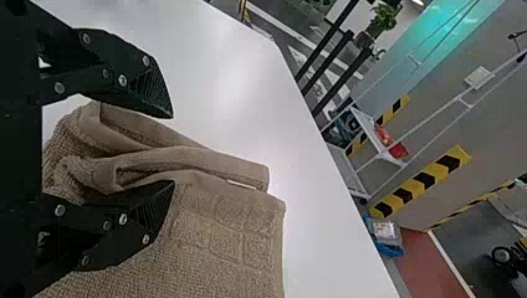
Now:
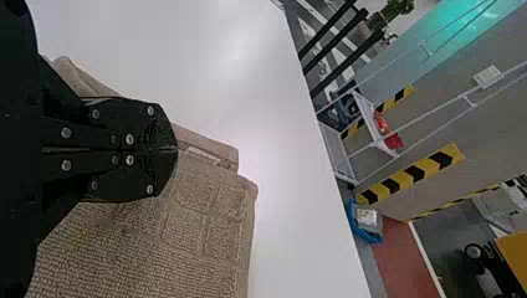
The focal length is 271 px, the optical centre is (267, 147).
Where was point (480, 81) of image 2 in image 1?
[471, 82]
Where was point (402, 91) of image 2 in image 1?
[398, 101]
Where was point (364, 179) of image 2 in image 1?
[375, 192]
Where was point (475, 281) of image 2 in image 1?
[509, 285]
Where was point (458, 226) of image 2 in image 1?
[480, 230]
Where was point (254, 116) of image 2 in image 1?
[265, 138]
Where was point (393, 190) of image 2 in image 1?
[406, 199]
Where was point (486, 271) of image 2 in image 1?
[520, 275]
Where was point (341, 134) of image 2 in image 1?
[345, 151]
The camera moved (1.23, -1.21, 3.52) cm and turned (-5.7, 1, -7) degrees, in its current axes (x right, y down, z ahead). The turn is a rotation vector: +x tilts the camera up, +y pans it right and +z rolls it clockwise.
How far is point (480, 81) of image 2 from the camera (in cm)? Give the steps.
Same point in image 1: (471, 82)
Lens distortion: small
Corrected for the turn = (471, 82) rotated by (5.7, -1, 7) degrees = (477, 80)
Shift in x = 477 - 480 = -3 px, too small to triangulate
Depth ≈ 170.1 cm
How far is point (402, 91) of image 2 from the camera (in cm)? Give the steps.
Same point in image 1: (398, 101)
Lens distortion: small
Corrected for the turn = (398, 101) rotated by (5.7, -1, 7) degrees = (401, 90)
Shift in x = 401 - 402 = -1 px, too small to triangulate
Depth ≈ 216.6 cm
